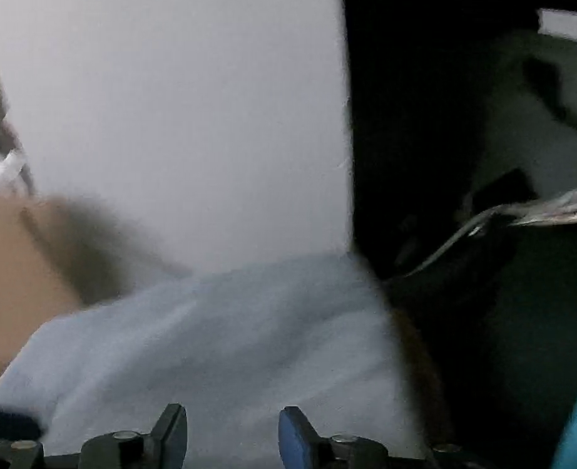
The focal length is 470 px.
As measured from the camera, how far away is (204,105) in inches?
11.81

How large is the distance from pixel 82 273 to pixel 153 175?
107 mm

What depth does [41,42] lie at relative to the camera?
0.858 ft

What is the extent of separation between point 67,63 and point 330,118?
0.588 feet

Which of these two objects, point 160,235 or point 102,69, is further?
point 160,235

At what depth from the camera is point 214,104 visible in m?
0.300

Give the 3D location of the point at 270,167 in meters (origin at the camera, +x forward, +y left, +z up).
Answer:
(0.327, 0.012, 0.047)

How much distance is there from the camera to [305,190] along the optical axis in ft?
1.108

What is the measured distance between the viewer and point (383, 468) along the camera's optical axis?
7.8 cm

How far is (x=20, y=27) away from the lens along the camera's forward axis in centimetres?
25.3

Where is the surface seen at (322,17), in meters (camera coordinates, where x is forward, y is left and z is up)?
(0.274, -0.024, 0.138)

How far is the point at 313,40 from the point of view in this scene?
282 millimetres

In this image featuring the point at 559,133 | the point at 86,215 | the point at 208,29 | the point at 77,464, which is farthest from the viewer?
the point at 559,133

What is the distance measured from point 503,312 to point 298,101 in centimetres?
19.9

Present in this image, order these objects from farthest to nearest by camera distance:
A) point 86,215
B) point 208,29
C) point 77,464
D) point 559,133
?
point 559,133 > point 86,215 > point 208,29 > point 77,464

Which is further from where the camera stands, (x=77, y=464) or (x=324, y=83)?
(x=324, y=83)

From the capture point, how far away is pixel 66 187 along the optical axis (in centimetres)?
31.7

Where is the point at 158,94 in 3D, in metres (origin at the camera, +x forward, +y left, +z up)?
(0.292, 0.084, 0.095)

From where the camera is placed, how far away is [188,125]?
305mm

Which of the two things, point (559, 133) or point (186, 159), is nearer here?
point (186, 159)

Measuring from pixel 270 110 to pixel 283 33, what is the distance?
5.4 cm

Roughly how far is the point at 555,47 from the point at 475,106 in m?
0.113

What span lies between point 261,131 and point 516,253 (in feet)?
0.702
